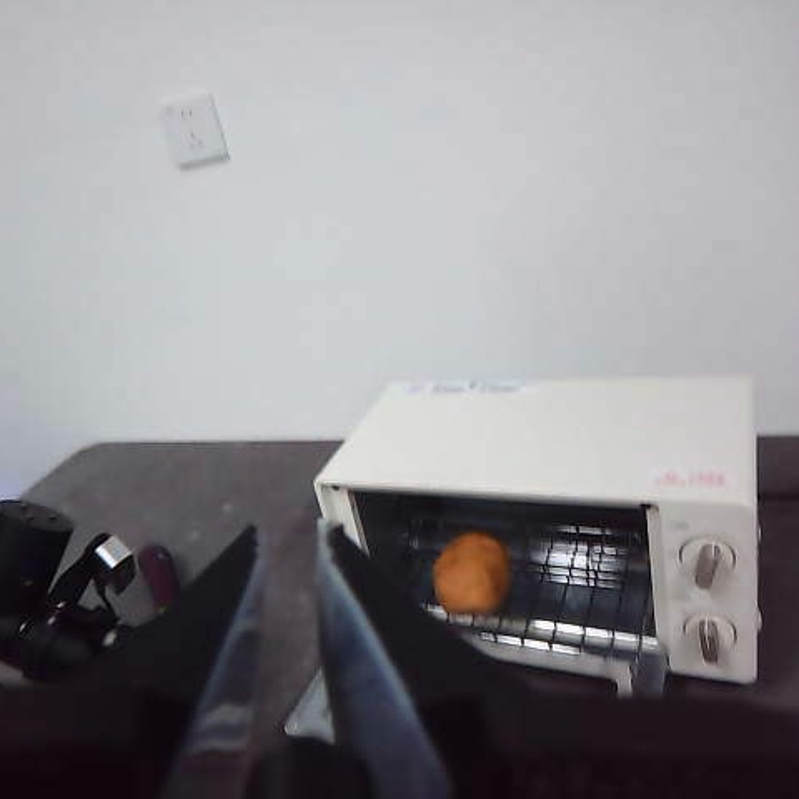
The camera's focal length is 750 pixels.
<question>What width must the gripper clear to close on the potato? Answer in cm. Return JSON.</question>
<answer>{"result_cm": 6.9}</answer>
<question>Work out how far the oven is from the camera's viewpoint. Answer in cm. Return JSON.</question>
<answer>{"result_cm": 67.7}</answer>
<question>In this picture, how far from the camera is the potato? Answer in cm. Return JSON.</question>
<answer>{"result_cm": 67.8}</answer>
